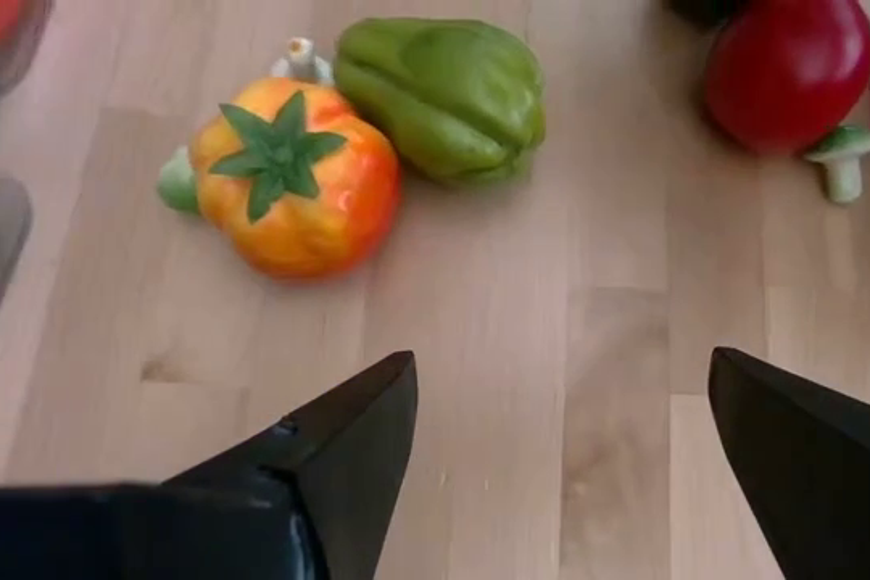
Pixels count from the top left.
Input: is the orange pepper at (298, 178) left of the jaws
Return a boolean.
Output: True
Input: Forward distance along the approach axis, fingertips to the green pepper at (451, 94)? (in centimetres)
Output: Approx. 12.7 centimetres
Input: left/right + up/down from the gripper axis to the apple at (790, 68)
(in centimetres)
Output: 10.8 centimetres right; 6.6 centimetres up
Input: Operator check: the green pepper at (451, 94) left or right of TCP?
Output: Left
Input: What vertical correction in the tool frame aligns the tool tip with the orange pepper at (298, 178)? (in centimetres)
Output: 2.8 centimetres up
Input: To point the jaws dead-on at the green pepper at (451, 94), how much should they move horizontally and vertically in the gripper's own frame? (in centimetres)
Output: 3.3 centimetres left; 5.6 centimetres up
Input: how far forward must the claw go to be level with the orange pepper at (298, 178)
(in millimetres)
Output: Approx. 96 millimetres
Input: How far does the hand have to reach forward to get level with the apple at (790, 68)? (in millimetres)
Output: Approx. 144 millimetres
